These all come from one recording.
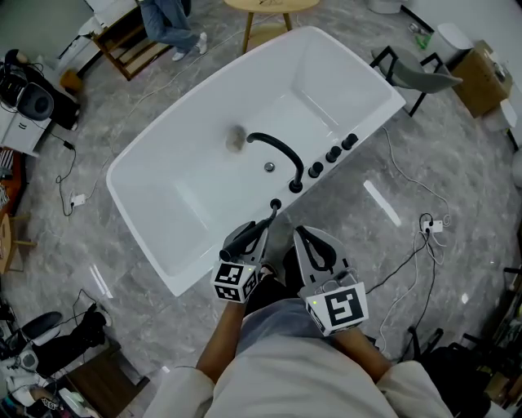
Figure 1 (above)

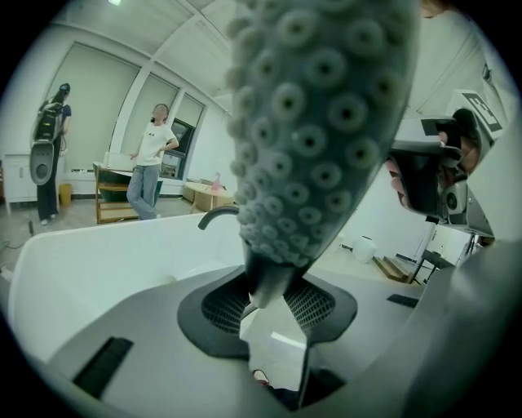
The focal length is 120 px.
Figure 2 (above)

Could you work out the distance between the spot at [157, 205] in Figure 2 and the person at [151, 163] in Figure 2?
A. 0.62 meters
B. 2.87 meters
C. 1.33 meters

C

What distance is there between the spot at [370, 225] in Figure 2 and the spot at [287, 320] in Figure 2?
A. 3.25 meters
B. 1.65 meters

A

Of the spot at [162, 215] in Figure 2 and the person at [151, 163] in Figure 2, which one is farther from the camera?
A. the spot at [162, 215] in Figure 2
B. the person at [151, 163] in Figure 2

A

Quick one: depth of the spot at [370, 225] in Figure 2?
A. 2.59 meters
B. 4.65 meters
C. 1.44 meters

A

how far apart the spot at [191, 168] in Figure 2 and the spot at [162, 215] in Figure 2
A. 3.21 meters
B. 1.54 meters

B

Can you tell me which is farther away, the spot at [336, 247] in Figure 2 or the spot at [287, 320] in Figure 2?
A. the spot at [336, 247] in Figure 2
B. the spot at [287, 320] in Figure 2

A

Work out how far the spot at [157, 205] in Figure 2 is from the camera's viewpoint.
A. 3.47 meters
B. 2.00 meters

B

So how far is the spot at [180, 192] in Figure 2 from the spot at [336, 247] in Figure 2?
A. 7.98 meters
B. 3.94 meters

B

